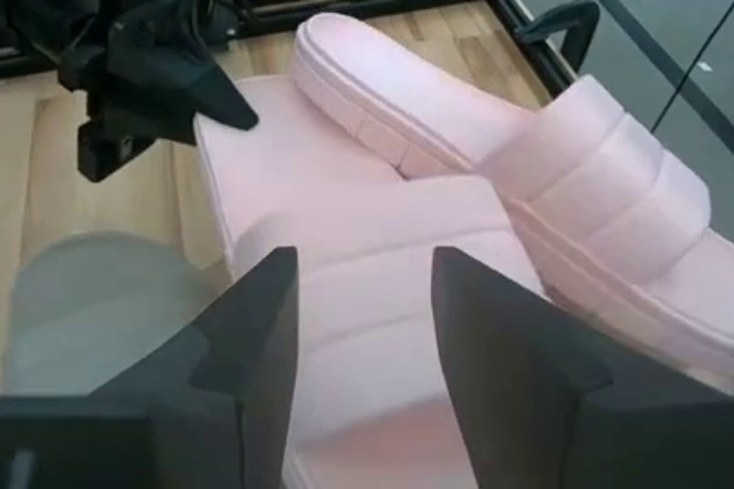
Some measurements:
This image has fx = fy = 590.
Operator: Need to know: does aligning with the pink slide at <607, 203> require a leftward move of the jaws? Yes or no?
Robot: no
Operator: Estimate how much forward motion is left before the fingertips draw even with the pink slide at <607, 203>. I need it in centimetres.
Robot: 11.8
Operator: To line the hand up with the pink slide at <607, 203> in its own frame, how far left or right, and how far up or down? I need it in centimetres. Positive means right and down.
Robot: (10.4, 4.1)
